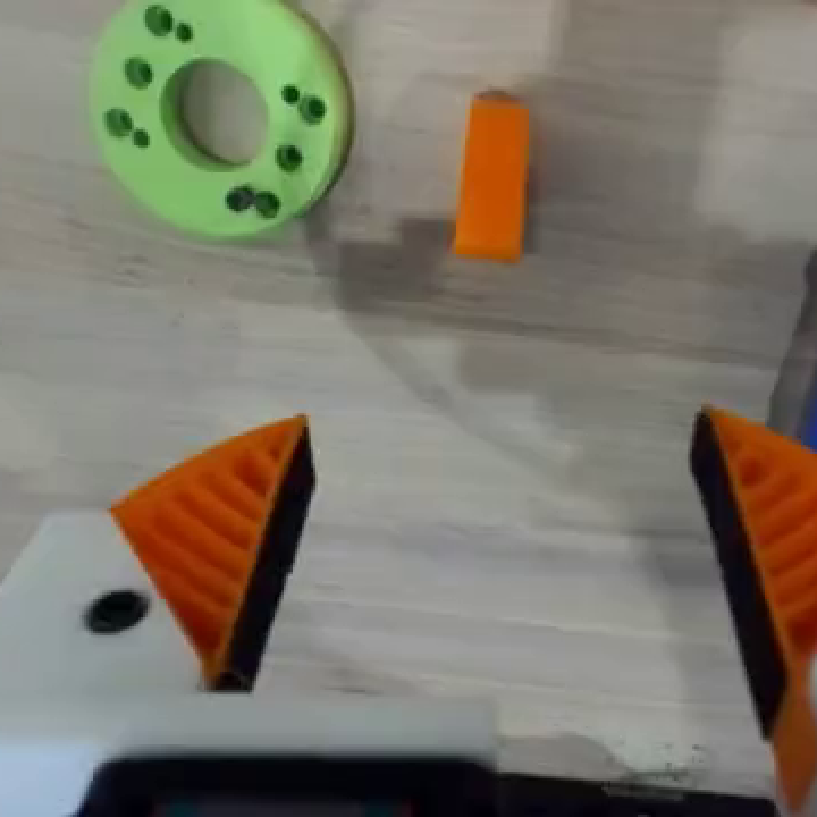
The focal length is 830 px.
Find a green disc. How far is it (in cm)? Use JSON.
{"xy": [225, 200], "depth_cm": 29.8}
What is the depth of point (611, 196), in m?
0.33
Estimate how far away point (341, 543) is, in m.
0.39
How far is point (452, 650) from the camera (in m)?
0.41
